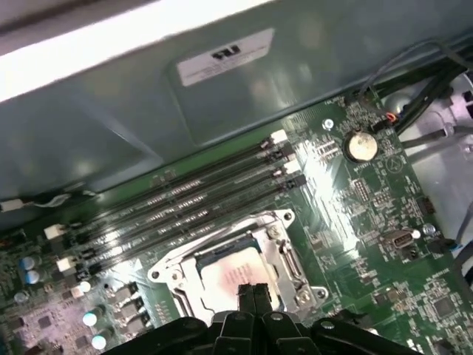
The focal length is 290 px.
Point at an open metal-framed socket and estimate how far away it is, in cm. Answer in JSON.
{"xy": [288, 259], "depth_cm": 18.8}
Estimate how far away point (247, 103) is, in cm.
14.6
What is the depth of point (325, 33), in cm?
10.4
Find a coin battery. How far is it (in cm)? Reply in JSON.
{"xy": [360, 145], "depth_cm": 19.8}
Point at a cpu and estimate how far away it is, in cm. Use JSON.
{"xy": [222, 276], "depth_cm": 18.4}
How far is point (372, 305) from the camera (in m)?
0.195
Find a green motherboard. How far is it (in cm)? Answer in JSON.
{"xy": [369, 222], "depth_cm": 20.0}
